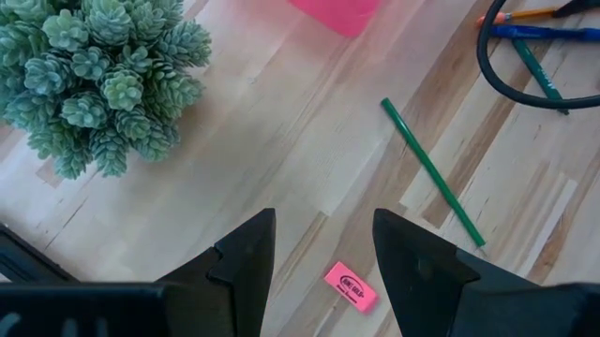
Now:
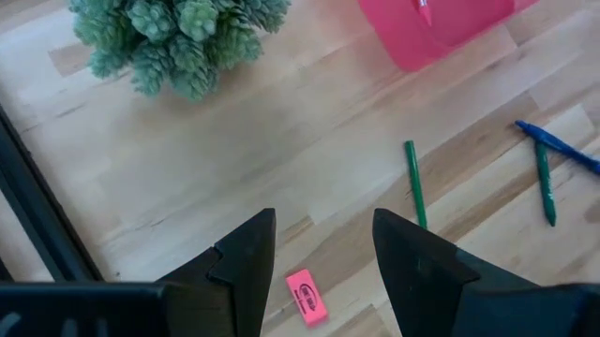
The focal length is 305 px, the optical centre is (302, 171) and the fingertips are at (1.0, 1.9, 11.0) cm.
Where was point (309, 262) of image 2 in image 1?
[340, 254]
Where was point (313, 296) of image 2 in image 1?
[357, 284]
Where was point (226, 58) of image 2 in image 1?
[171, 109]
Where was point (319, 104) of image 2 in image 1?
[284, 105]
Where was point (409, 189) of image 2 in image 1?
[404, 144]
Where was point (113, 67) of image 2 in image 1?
[80, 164]
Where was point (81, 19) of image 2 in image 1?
[28, 139]
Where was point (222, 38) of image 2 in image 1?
[158, 94]
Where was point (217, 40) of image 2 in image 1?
[155, 98]
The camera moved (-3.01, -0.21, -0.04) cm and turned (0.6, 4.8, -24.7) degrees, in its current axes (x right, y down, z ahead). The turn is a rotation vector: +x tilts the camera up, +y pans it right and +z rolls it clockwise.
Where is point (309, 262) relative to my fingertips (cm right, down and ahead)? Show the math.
Match in image 1: (340, 254)
Lens distortion: small
With the camera's turn undone = (340, 254) rotated by (-0.6, -4.8, 24.7) degrees = (276, 260)
Parallax in x = 276 - 309 = -33 px
Pixels from centre = 276 - 302 = -26 px
Depth = (focal length * move right - pixels from centre * move ahead) / parallax = (305 * (-3.01) - (-26) * (-0.04)) / (-33) = (-918.05 - 1.04) / (-33) = -919.09 / (-33) = 27.9 cm
Right of the camera = (x - centre x) * depth / focal length = (309 - 302) * 27.9 / 305 = 0.6 cm
Down from the camera = (y - centre y) * depth / focal length = (262 - 171) * 27.9 / 305 = 8.3 cm
From the fingertips = (right, down, depth) - fingertips = (0.6, 8.3, 27.9) - (1.0, 1.9, 11.0) = (-0.4, 6.4, 16.9) cm
Would the fingertips close on that exact spot? no
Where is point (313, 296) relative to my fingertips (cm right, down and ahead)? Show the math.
Match in image 1: (357, 284)
Lens distortion: small
With the camera's turn undone = (357, 284) rotated by (-0.6, -4.8, 24.7) degrees = (279, 294)
Parallax in x = 279 - 313 = -34 px
Pixels from centre = 279 - 302 = -23 px
Depth = (focal length * move right - pixels from centre * move ahead) / parallax = (305 * (-3.01) - (-23) * (-0.04)) / (-34) = (-918.05 - 0.92) / (-34) = -918.97 / (-34) = 27.0 cm
Right of the camera = (x - centre x) * depth / focal length = (313 - 302) * 27.0 / 305 = 1.0 cm
Down from the camera = (y - centre y) * depth / focal length = (296 - 171) * 27.0 / 305 = 11.1 cm
From the fingertips = (right, down, depth) - fingertips = (1.0, 11.1, 27.0) - (1.0, 1.9, 11.0) = (0.0, 9.2, 16.0) cm
Would the fingertips close on that exact spot? no
